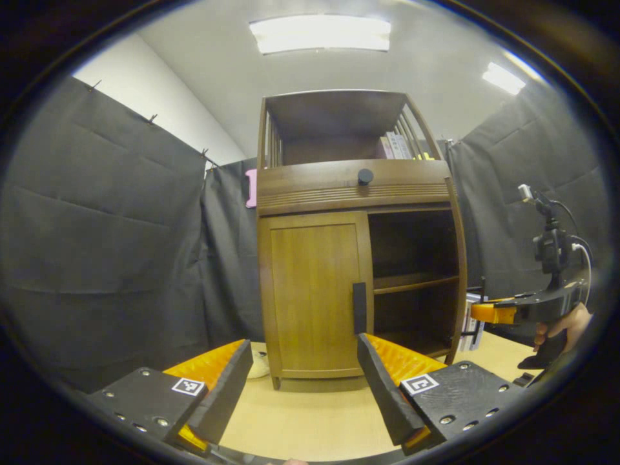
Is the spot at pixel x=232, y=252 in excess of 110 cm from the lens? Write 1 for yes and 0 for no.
1
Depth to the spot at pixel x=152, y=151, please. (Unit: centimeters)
approximately 100.6 cm
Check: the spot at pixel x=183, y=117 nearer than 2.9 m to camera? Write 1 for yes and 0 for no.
1
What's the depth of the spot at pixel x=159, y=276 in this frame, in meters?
approximately 0.973 m
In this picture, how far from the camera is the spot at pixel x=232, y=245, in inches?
approximately 57.6 in
